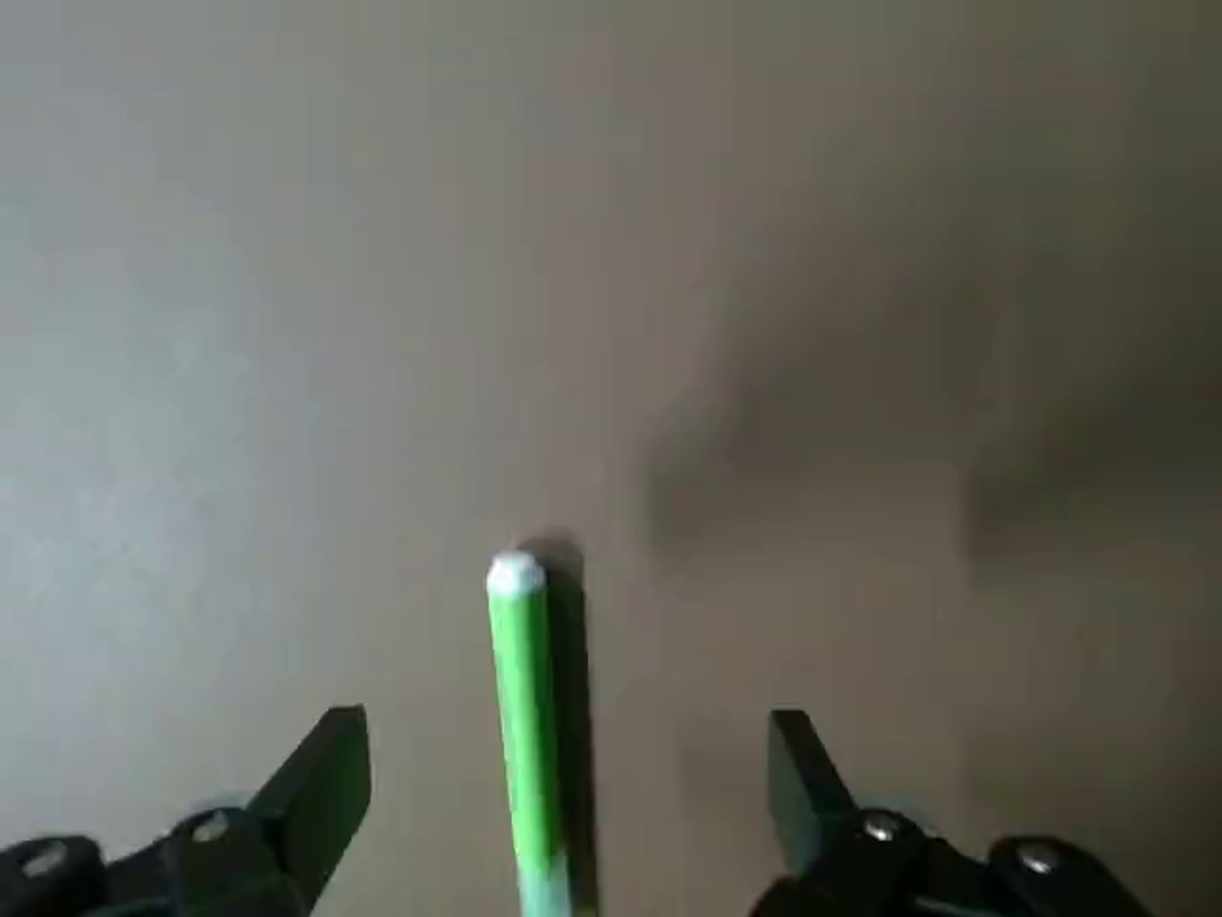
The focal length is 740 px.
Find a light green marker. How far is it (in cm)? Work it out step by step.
Pixel: (518, 719)
Opposite edges: (502, 737), (554, 733)
Size in pixels = √((554 - 502)² + (737 - 733)²) = 52 px
Real size ≈ 1.4 cm
Distance from the camera = focal length × real size / size in pixels = 740 × 1.4 / 52 = 19.9 cm
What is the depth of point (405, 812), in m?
0.225
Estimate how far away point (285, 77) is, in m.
0.166
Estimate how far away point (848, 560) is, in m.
0.192
